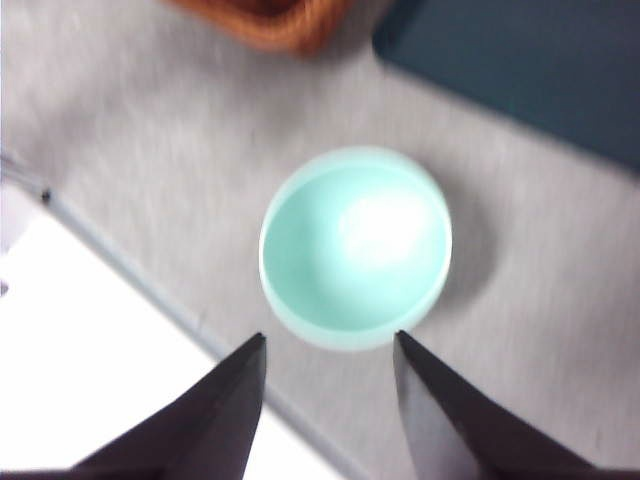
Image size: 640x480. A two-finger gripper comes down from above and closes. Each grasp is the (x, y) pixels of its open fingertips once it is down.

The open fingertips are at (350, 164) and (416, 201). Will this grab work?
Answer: No

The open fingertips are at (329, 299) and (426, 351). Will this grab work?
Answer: No

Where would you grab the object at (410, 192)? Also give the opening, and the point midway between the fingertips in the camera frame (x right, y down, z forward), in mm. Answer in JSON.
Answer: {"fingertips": [[293, 340], [342, 277]], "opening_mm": 55, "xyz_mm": [-7, 48, 307]}

